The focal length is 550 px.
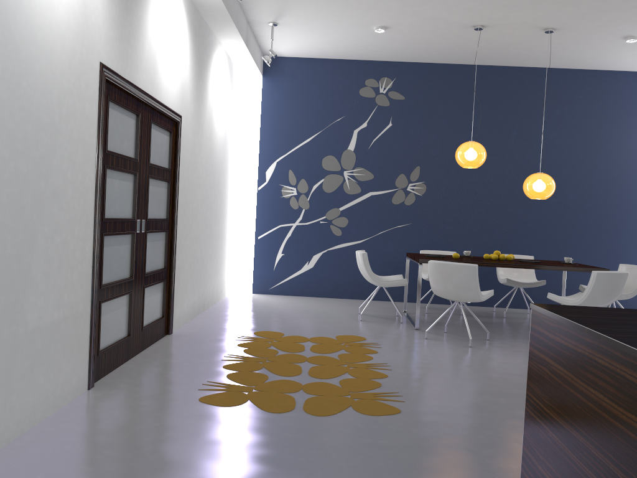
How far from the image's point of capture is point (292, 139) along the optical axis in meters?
8.10

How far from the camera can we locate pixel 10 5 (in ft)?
8.19

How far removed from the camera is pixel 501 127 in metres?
7.98

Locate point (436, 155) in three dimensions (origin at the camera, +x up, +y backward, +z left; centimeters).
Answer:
(122, -803, -172)

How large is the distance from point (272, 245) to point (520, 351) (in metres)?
4.04

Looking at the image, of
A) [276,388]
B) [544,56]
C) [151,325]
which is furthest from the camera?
[544,56]

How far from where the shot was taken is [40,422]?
2.93 metres

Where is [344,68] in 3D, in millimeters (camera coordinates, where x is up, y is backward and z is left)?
(2488, -8037, -376)

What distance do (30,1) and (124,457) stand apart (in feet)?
7.26

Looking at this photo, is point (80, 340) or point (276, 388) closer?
point (80, 340)

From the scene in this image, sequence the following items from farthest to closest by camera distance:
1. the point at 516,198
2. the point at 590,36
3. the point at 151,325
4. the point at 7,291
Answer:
1. the point at 516,198
2. the point at 590,36
3. the point at 151,325
4. the point at 7,291

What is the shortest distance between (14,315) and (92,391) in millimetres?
1018

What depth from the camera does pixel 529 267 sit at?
5.97 m

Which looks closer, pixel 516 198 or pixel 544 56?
pixel 544 56

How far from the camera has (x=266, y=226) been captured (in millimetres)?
8157

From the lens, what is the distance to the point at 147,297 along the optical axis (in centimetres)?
463

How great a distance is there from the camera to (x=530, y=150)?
7981mm

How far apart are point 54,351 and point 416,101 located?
6.31 meters

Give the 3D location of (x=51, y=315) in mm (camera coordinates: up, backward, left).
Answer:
(-418, -3003, 1451)

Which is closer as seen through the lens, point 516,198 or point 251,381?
point 251,381

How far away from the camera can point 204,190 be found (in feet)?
20.4

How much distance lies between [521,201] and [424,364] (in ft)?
14.1

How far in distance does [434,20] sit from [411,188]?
2473 mm
